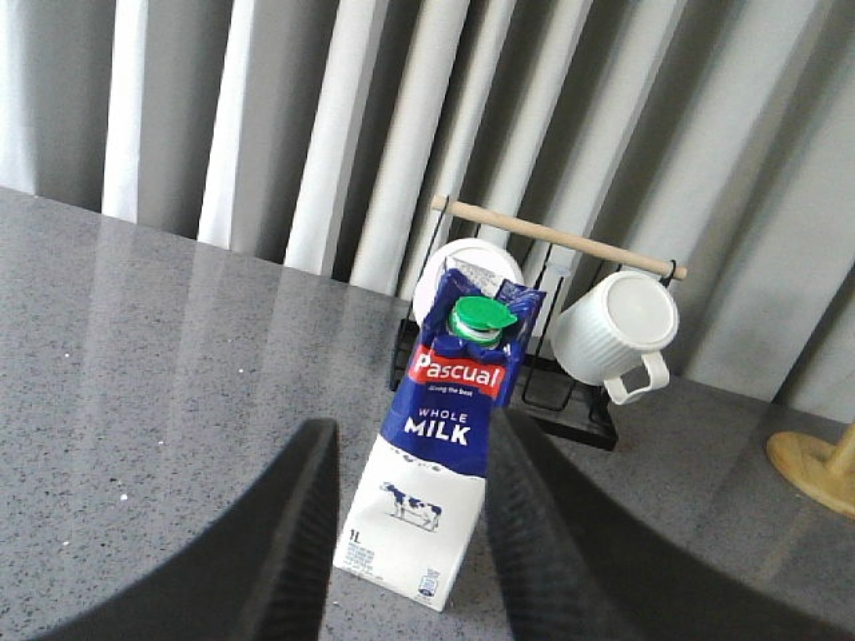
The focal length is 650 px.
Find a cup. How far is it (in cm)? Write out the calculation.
Pixel: (616, 330)
Opposite edges: (577, 379), (673, 300)
Size in the image = √((673 − 577)² + (379 − 300)²) = 124 px
Physical size ≈ 11.6 cm
Distance from the camera = focal length × physical size / size in the image = 650 × 11.6 / 124 = 60.8 cm
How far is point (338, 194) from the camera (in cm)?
76.3
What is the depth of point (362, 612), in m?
0.397
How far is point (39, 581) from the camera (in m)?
0.357
